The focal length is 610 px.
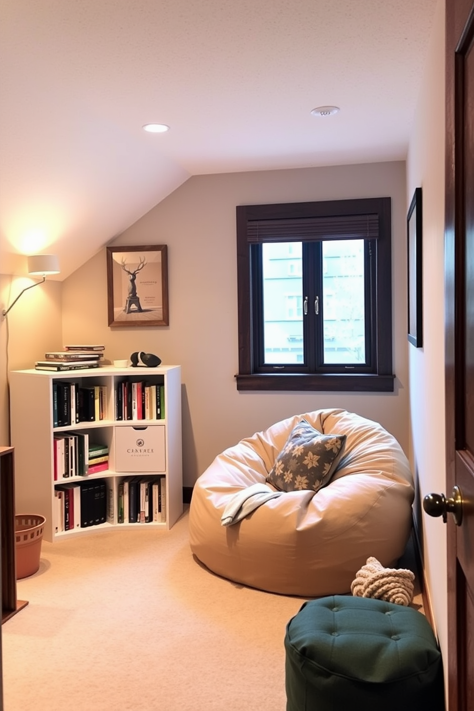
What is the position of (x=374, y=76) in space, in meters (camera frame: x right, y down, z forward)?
(0.60, -1.23, 2.66)

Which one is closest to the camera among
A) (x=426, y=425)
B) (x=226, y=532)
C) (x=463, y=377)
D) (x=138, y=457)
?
(x=463, y=377)

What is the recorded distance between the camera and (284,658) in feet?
7.81

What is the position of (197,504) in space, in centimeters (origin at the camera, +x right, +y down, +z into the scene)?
(-22, 82, 332)

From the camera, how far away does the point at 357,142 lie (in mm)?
3623

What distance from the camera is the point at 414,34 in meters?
2.29

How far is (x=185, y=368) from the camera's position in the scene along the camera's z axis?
4422mm

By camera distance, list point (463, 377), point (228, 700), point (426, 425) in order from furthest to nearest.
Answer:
point (426, 425) > point (228, 700) > point (463, 377)

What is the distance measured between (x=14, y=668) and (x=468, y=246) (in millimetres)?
2292

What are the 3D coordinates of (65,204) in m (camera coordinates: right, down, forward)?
(-1.01, -0.89, 3.56)

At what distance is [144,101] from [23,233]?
1166 millimetres

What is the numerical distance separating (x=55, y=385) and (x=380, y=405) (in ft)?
6.99

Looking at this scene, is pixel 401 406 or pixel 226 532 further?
pixel 401 406

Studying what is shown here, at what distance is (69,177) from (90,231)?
809 mm

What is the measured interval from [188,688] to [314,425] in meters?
1.88

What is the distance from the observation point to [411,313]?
10.6ft

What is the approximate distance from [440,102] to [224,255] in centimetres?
243

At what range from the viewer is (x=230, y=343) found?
4340 mm

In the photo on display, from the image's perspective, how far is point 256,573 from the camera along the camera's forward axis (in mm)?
2949

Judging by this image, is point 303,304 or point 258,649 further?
point 303,304

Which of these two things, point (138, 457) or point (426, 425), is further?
point (138, 457)

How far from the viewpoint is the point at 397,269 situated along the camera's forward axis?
4035 millimetres

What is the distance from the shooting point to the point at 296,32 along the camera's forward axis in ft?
7.36
